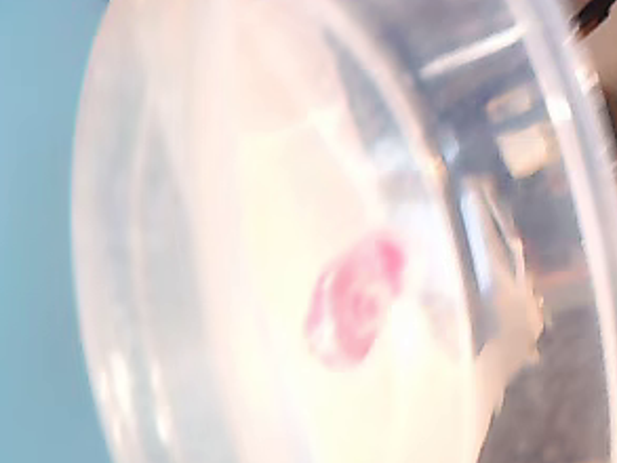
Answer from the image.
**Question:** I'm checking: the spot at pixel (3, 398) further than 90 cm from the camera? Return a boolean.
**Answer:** False

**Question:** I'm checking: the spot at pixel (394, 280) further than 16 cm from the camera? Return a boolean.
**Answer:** True

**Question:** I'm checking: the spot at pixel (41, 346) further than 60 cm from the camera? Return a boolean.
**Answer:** False

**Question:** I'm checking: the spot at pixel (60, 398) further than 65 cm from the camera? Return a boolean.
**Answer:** False

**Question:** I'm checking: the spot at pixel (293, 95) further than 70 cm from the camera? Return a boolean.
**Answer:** False

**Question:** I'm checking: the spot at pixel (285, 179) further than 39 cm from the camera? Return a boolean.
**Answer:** False

